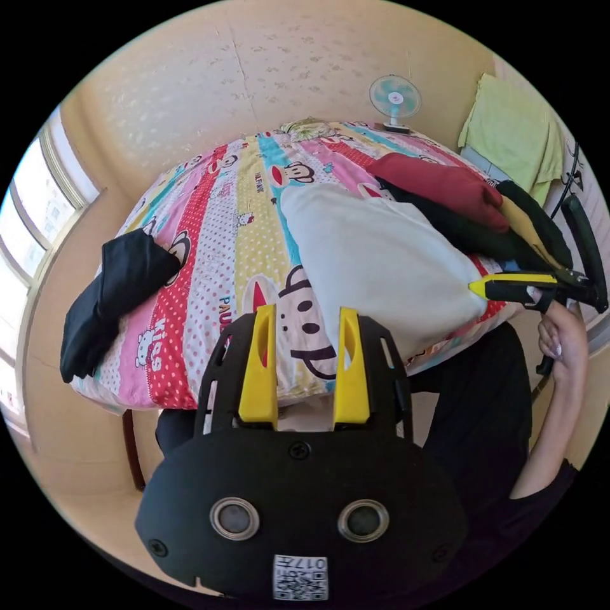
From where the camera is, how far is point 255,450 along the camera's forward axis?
0.045 meters

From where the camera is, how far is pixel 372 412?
6.2 cm

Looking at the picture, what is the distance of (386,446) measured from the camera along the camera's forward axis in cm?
4.6

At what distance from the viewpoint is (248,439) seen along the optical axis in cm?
4.8

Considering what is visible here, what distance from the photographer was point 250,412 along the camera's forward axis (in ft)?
0.202

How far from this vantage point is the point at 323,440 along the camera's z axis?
0.049 meters

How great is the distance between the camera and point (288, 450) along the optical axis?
4.6cm

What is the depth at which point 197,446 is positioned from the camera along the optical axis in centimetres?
4.4

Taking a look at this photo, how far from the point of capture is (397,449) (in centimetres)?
4.5
